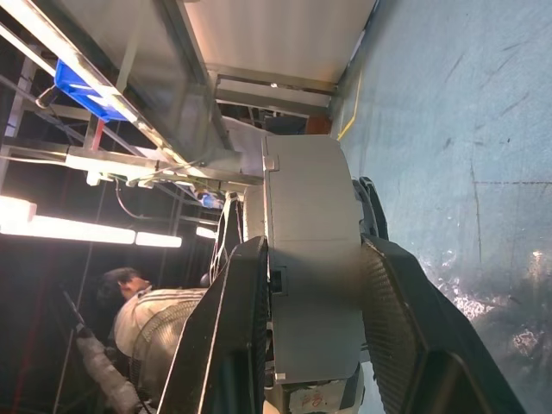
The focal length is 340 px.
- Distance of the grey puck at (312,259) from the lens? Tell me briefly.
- From the viewpoint of this photo, the grey puck at (312,259) is 0.090 meters away.
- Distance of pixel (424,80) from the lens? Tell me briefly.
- From the viewpoint of this photo, pixel (424,80) is 0.329 meters away.
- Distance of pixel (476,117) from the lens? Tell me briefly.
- From the viewpoint of this photo, pixel (476,117) is 0.223 meters away.
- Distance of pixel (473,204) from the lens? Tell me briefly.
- From the viewpoint of this photo, pixel (473,204) is 0.208 meters away.
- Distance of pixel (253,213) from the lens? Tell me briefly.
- From the viewpoint of this photo, pixel (253,213) is 0.125 meters away.
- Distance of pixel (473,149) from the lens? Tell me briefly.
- From the viewpoint of this photo, pixel (473,149) is 0.221 meters away.
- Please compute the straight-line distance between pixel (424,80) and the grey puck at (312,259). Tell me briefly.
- A string stretched from pixel (424,80) to the grey puck at (312,259) would measure 0.309 meters.
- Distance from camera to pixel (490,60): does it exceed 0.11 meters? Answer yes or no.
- yes
